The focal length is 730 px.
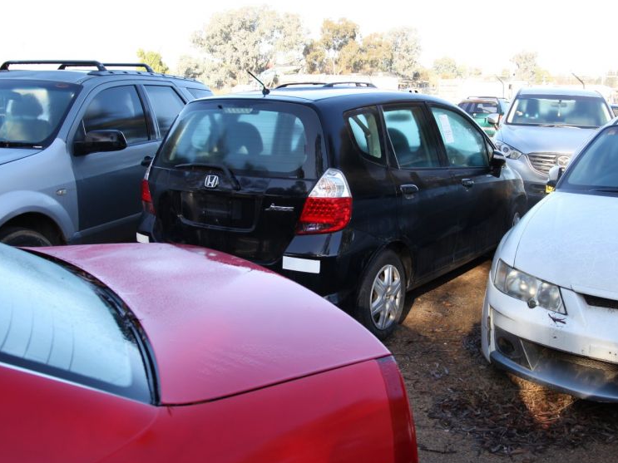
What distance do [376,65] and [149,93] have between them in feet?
208

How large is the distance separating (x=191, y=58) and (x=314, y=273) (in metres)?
64.6

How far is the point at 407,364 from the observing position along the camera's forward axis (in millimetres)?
4697

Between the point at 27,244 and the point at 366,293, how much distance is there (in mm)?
2518

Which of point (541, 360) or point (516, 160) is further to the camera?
point (516, 160)

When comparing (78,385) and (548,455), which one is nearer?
(78,385)

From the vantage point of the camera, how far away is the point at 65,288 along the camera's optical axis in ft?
6.88

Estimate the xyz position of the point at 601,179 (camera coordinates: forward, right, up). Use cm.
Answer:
(499, 206, 37)

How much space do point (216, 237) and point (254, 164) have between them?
54cm

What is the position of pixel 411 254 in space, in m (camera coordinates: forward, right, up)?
(5.27, 0.75, -0.17)

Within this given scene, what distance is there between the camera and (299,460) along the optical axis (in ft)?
5.18

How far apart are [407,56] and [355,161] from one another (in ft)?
229

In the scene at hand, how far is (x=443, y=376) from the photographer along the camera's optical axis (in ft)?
14.7

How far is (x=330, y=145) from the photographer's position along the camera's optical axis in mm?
4634

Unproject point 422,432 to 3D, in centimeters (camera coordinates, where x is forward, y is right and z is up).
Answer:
(380, 60, -107)

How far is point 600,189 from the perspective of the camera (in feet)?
15.9

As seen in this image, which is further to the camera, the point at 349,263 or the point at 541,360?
the point at 349,263

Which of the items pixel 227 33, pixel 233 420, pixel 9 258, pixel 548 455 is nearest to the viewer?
pixel 233 420

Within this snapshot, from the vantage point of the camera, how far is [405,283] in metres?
5.28

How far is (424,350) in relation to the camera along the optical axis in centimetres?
493

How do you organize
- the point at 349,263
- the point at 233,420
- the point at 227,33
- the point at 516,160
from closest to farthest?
the point at 233,420 → the point at 349,263 → the point at 516,160 → the point at 227,33

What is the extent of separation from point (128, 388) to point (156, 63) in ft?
198

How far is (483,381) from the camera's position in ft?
14.4
